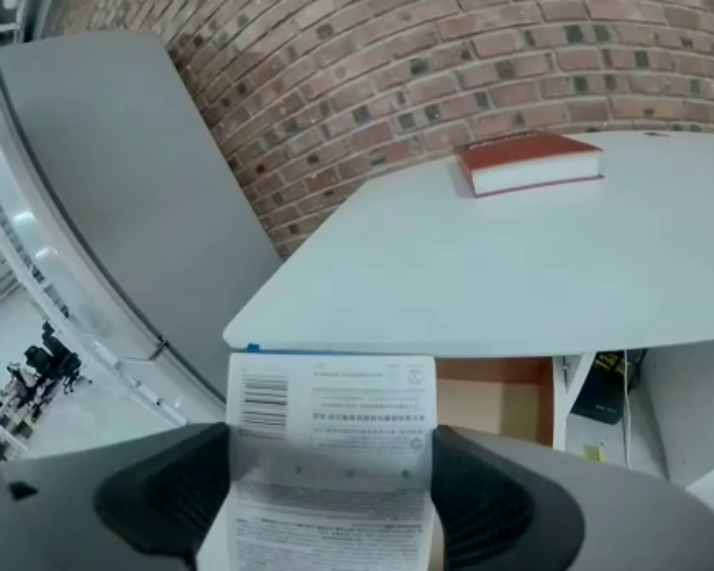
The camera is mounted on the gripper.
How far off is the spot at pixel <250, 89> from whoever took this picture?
0.608 m

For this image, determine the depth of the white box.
0.078 m

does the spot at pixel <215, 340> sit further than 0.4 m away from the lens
yes

